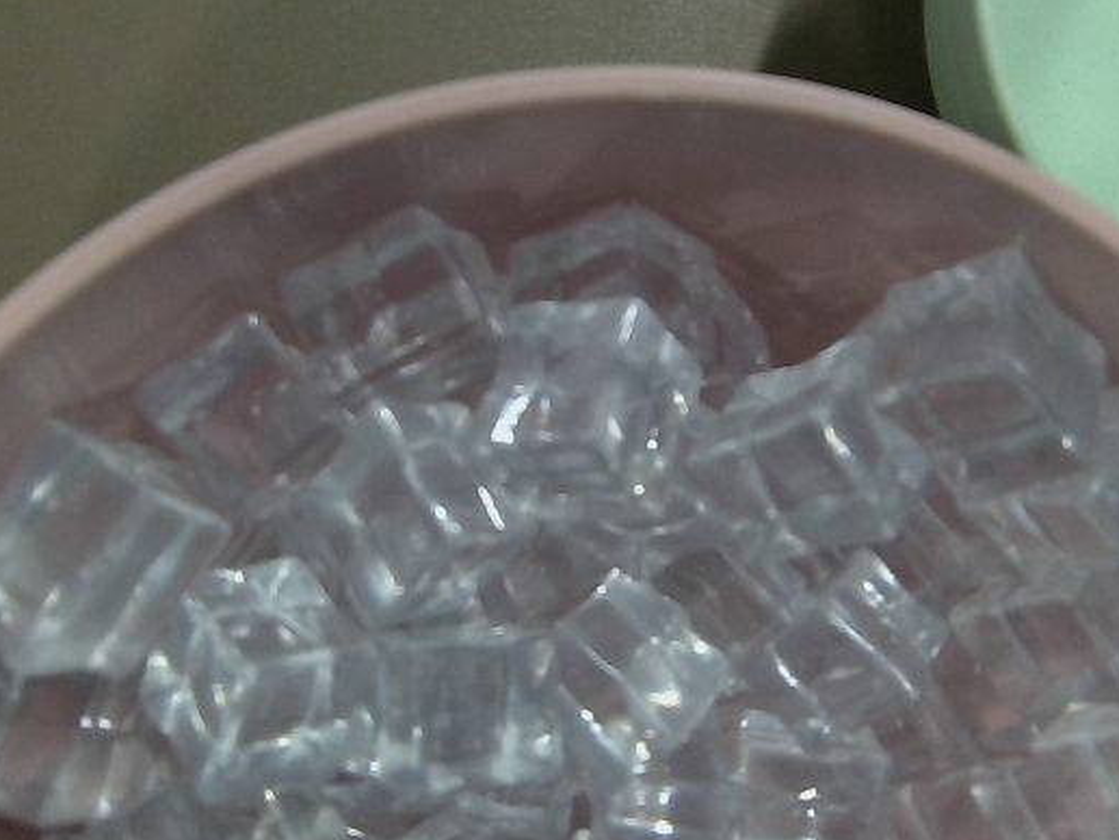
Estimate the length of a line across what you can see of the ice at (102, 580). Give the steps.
Real size: about 2.7 cm
Endpoints: (0, 494), (160, 629)
Size in pixels = sqrt((160 - 0)^2 + (629 - 494)^2) = 209 px
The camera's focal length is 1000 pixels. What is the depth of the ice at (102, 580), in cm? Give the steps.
Distance = focal length * real size / size in pixels = 1000 * 2.7 / 209 = 12.9 cm
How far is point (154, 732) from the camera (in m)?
0.138
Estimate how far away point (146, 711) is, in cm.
13.7
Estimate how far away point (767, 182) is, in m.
0.120
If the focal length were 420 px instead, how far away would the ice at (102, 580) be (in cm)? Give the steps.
Distance = focal length * real size / size in pixels = 420 * 2.7 / 209 = 5.4 cm
